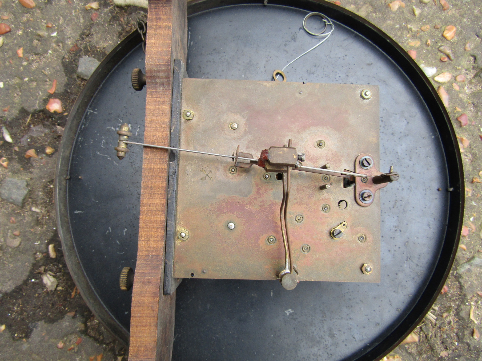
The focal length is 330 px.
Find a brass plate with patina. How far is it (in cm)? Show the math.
Position in the image: (264, 195)
Opposite edges: (275, 279), (276, 83)
Size in the image = sqrt((276 - 275)^2 + (279 - 83)^2) = 196 px
True size ≈ 11.2 cm
Distance from the camera = focal length * true size / size in the image = 330 * 11.2 / 196 = 18.9 cm
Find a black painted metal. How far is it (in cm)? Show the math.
Position in the image: (172, 176)
Opposite edges: (168, 293), (176, 58)
Size in the image = sqrt((176 - 168)^2 + (293 - 58)^2) = 235 px
True size ≈ 12.6 cm
Distance from the camera = focal length * true size / size in the image = 330 * 12.6 / 235 = 17.7 cm
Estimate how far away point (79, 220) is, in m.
0.23
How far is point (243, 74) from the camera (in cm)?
23.1
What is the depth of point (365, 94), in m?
0.19
